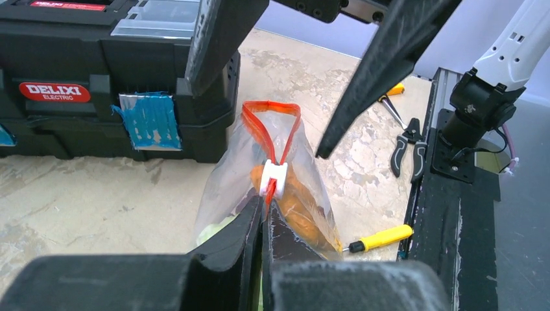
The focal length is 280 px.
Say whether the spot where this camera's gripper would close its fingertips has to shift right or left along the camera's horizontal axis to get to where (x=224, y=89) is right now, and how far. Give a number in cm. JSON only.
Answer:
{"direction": "left", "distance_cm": 6.5}

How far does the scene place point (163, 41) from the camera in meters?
0.316

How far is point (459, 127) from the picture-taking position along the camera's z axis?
49.2 centimetres

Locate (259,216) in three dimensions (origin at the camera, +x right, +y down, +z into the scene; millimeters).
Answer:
(-8, 24, 113)

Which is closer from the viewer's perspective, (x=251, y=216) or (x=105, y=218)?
(x=251, y=216)

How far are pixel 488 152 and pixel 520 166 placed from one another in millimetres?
55

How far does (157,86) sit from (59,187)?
23.1cm

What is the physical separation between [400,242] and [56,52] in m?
0.499

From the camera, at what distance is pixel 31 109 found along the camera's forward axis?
35.0cm

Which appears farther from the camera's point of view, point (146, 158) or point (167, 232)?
point (146, 158)

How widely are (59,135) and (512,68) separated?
2.154 feet

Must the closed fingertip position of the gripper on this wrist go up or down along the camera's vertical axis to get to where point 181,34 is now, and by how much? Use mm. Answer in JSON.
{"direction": "up", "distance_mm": 168}

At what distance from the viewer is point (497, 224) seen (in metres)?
0.421

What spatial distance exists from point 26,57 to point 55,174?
189 millimetres

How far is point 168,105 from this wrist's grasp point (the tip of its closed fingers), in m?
0.253

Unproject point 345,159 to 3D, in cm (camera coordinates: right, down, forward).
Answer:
(11.9, 0.5, 49.8)

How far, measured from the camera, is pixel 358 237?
1.311 ft

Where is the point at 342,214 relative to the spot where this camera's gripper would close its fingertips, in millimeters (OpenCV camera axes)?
(104, 62, 275)

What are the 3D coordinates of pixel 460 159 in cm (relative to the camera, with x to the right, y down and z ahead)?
(32.6, 0.5, 49.9)

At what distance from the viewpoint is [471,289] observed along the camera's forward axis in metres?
0.352

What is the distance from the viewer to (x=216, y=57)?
0.121 meters

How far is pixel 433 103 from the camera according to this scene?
631 mm

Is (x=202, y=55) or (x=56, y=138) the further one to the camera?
(x=56, y=138)

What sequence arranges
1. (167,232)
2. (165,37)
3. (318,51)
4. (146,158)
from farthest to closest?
(318,51)
(146,158)
(167,232)
(165,37)

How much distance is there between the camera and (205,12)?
107 millimetres

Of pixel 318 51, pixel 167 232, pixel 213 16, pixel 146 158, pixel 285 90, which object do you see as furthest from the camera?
pixel 318 51

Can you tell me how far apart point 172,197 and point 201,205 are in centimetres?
5.2
